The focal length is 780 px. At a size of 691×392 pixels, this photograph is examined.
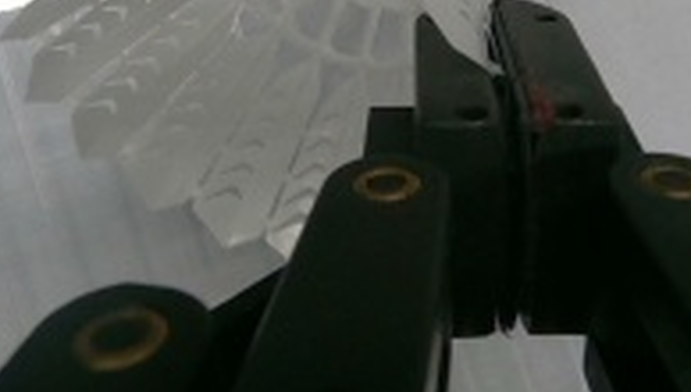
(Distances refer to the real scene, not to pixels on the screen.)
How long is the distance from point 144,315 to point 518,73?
0.05 m

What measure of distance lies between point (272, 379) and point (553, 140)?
0.136 feet

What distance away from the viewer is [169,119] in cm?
13.4

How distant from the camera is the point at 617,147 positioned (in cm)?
8.3

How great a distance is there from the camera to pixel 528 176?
8.3 centimetres

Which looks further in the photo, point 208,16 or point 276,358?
point 208,16

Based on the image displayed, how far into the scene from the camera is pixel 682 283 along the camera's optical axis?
0.06 meters

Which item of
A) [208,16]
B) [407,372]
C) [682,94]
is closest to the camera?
[407,372]

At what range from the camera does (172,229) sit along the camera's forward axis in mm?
145

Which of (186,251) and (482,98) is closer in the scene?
(482,98)

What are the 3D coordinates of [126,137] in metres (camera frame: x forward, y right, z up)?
(0.135, -0.036, 0.010)

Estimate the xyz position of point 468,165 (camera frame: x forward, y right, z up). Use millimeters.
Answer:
(86, 14, 3)

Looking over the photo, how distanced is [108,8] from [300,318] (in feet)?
0.29

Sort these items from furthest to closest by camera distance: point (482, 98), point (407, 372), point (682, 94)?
point (682, 94)
point (482, 98)
point (407, 372)

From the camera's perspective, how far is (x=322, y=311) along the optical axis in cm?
6.4

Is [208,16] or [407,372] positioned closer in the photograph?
[407,372]

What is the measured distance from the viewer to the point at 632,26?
0.15m

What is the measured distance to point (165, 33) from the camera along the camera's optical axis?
0.13m

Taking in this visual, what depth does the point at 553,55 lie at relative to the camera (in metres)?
0.10

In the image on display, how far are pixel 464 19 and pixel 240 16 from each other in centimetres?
3.8

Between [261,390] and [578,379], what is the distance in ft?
0.36

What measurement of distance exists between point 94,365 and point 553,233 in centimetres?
4.8

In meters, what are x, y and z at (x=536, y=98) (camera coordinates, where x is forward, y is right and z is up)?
(0.089, 0.023, 0.012)
